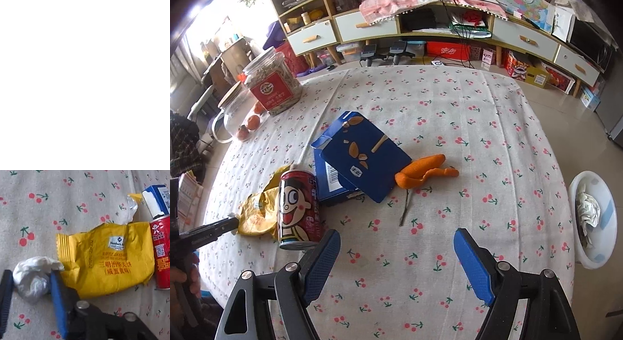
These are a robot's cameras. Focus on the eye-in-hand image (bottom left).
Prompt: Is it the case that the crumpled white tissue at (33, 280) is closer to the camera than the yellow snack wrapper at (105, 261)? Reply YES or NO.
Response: YES

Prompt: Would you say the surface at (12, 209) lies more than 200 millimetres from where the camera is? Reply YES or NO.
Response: NO

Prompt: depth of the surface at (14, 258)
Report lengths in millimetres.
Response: 122

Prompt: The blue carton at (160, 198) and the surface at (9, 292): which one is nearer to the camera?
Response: surface at (9, 292)

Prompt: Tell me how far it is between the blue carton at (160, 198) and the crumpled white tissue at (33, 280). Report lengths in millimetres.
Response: 218

